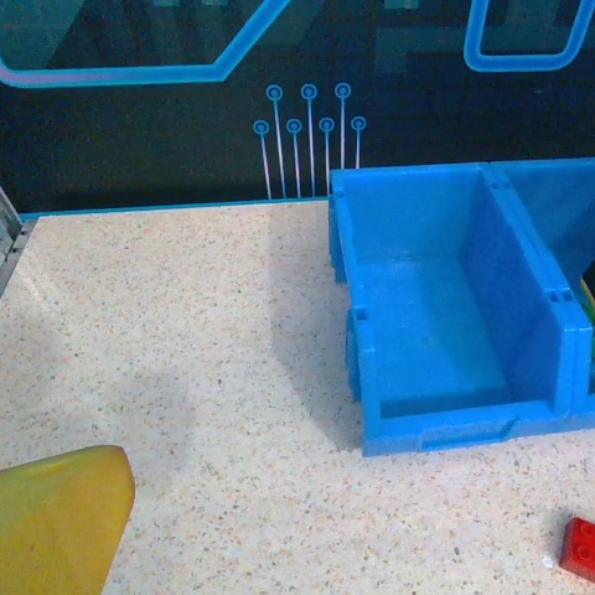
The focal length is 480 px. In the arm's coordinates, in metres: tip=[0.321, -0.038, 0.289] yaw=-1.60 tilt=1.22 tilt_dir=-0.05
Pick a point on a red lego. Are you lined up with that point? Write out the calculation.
Red lego: pixel (594, 554)
Spot straight below the gripper: below the picture
Offset right in the picture ≈ 0.167 m
Offset up in the picture ≈ 0.056 m
Picture right, in the arm's axes = (cos(yaw), sin(yaw)) = (cos(-1.60), sin(-1.60)) = (-0.029, -1.000)
Picture up, in the arm's axes = (-sin(yaw), cos(yaw)) = (1.000, -0.029)
Move = offset right × picture right + offset up × picture up = 0.167 × (-0.029, -1.000) + 0.056 × (1.000, -0.029) = (0.051, -0.169) m
New position = tip + move = (0.321, -0.038) + (0.051, -0.169) = (0.372, -0.207) m
Length of the move = √(0.051² + (-0.169)²) = 0.177 m
Lined up (within 0.02 m)? 0.177 ≥ 0.02, so no
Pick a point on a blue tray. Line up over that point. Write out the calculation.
Blue tray: pixel (462, 259)
Spot straight below the gripper: below the picture
Offset right in the picture ≈ 0.114 m
Offset up in the picture ≈ 0.340 m
Picture right, in the arm's axes = (cos(yaw), sin(yaw)) = (cos(-1.60), sin(-1.60)) = (-0.029, -1.000)
Picture up, in the arm's axes = (-sin(yaw), cos(yaw)) = (1.000, -0.029)
Move = offset right × picture right + offset up × picture up = 0.114 × (-0.029, -1.000) + 0.340 × (1.000, -0.029) = (0.337, -0.124) m
New position = tip + move = (0.321, -0.038) + (0.337, -0.124) = (0.658, -0.162) m
Length of the move = √(0.337² + (-0.124)²) = 0.359 m
Already lined up (within 0.02 m)? 0.359 ≥ 0.02, so no
